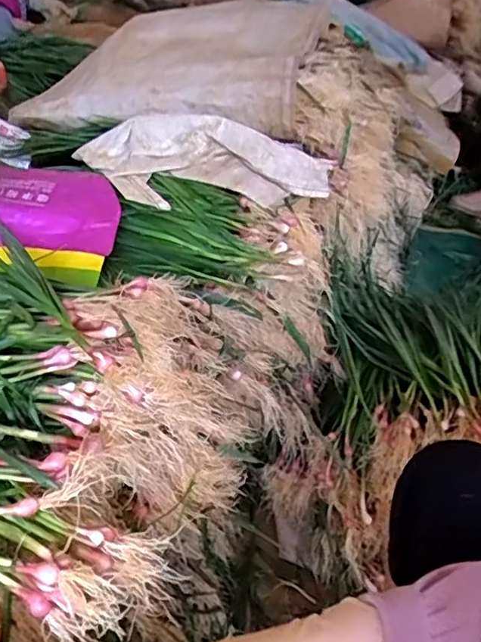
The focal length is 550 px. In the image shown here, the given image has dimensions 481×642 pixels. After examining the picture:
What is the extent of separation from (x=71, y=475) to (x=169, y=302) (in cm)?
22.0

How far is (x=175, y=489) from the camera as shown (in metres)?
0.61

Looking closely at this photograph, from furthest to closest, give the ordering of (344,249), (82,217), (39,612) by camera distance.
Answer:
(344,249), (82,217), (39,612)

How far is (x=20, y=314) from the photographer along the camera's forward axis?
1.738 feet

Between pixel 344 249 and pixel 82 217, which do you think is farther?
pixel 344 249

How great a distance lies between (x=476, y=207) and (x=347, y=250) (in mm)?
1258

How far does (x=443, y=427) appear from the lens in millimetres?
754

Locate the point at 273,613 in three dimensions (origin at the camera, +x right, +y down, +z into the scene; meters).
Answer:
(0.047, 0.419, 0.798)

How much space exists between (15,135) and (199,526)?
83.2 cm

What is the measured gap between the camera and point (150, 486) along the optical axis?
595mm

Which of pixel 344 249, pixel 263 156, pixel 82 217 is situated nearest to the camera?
pixel 82 217

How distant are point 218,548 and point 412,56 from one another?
3.837ft

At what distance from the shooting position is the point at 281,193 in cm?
85.9

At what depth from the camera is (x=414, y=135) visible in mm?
1239

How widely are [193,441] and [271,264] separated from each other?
293 millimetres

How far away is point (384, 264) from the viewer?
1.33 m

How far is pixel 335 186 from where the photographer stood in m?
0.88

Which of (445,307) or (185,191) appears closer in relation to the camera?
(185,191)

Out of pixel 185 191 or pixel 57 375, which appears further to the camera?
pixel 185 191

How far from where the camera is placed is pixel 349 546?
31.71 inches

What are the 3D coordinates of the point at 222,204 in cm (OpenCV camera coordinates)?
(-2.7, -18.0, 84.5)

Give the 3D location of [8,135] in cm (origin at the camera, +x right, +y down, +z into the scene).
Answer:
(-45.4, -36.2, 106.9)

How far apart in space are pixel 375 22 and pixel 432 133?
269 mm
